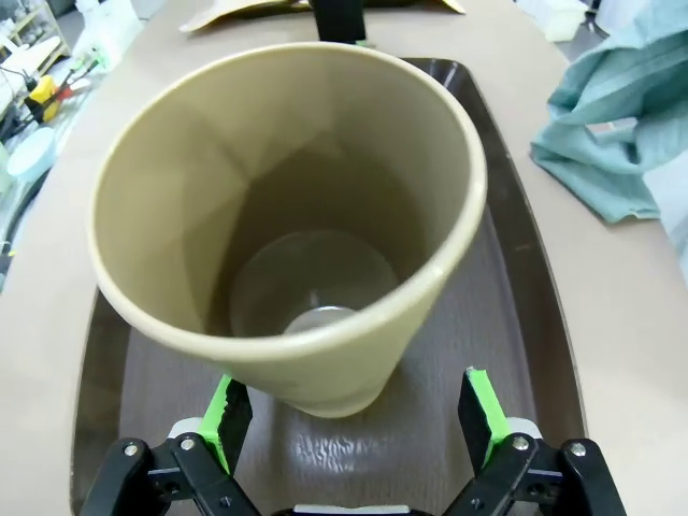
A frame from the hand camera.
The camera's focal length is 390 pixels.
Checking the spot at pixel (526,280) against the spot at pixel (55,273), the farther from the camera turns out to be the spot at pixel (55,273).
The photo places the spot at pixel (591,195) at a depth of 25.9 cm.
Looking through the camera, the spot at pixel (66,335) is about 23.8 cm away.
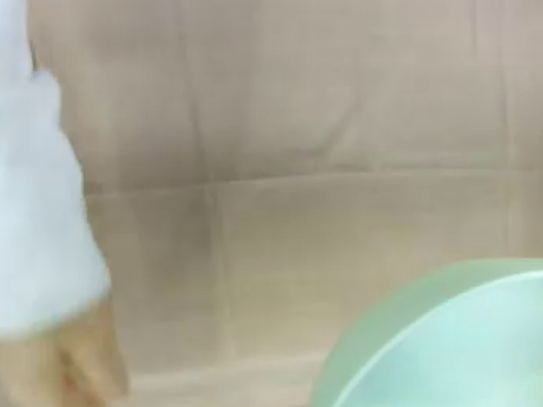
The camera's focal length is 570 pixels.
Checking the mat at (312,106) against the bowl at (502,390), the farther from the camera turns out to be the mat.
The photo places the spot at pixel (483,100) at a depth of 38.6 cm.
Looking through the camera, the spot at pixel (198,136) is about 36.4 cm away.
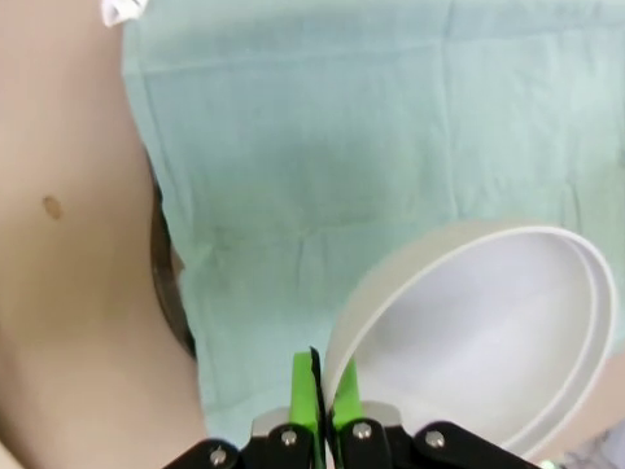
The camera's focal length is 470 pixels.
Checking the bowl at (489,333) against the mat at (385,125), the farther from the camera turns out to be the mat.
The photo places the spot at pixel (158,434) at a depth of 32.1 cm.
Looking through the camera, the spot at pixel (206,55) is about 24.1 cm away.
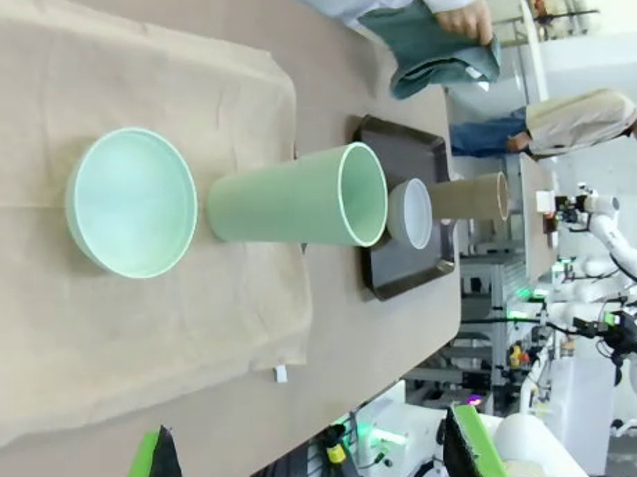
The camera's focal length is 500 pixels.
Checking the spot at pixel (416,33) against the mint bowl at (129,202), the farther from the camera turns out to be the spot at pixel (416,33).
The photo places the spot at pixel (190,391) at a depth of 46.3 cm.
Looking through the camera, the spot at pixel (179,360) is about 42.8 cm away.
